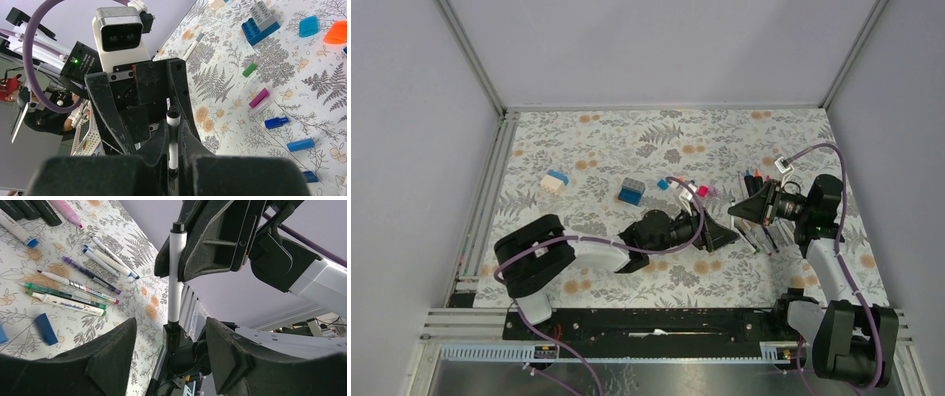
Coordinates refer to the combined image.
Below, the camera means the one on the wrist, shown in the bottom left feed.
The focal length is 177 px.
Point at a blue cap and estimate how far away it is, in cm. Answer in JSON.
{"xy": [45, 328], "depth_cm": 21.9}
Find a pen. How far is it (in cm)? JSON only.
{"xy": [175, 277], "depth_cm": 11.2}
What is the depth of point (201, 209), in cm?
12.6
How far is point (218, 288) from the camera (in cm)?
63.7
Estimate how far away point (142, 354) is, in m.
0.342
